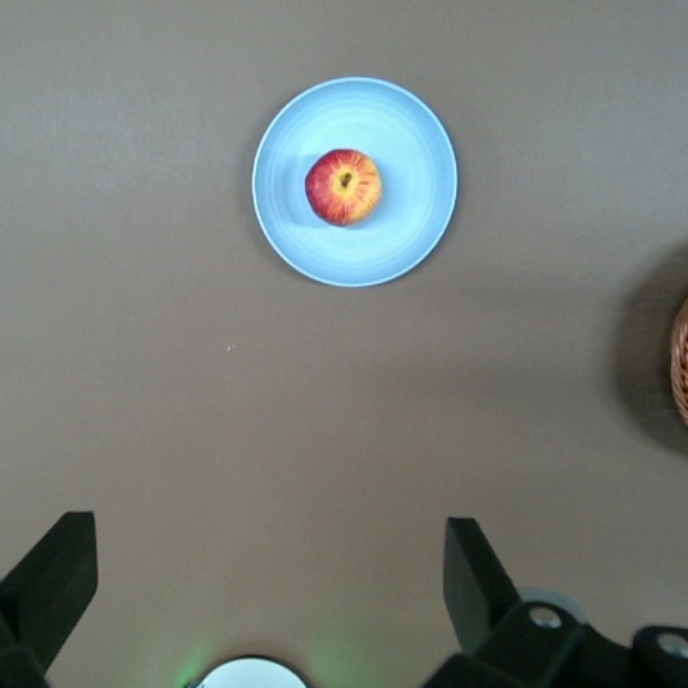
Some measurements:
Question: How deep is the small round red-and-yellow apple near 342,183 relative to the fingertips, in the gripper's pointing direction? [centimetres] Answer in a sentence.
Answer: The gripper's remaining advance to be level with the small round red-and-yellow apple near 342,183 is 38.8 centimetres.

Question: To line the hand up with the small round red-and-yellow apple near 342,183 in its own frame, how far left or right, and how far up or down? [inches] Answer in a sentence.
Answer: In the tool frame, pointing the fingers straight at the small round red-and-yellow apple near 342,183 calls for a shift of 1.6 inches right and 6.3 inches up.

